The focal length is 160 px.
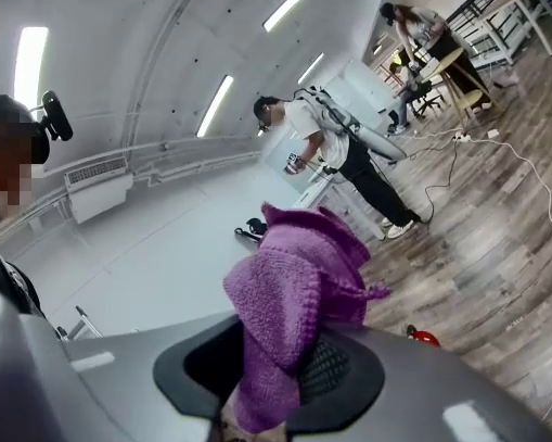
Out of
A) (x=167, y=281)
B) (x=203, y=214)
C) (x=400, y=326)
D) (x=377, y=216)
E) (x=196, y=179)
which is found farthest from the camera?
(x=196, y=179)

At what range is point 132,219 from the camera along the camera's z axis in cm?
218.9

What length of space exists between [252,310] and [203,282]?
269.7 centimetres

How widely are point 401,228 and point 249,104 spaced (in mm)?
5221

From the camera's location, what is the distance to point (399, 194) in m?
1.530

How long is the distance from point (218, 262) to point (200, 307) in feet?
2.821

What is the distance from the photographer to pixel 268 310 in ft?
0.261

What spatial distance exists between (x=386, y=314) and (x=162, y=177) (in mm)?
3483

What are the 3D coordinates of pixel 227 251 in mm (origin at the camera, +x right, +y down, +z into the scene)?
(-924, 571, 2999)

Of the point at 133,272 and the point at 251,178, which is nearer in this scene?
the point at 133,272

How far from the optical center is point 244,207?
13.294ft

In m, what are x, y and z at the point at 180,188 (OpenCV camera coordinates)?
(-2.047, -0.721, 3.224)

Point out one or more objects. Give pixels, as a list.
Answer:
- cloth [295,281]
- extinguisher [420,335]

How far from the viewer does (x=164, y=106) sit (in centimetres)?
229.1

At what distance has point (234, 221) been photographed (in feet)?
11.779

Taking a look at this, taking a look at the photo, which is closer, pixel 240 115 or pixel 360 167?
pixel 360 167

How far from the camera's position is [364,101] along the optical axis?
4465 millimetres

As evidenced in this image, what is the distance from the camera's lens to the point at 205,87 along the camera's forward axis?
270.4cm
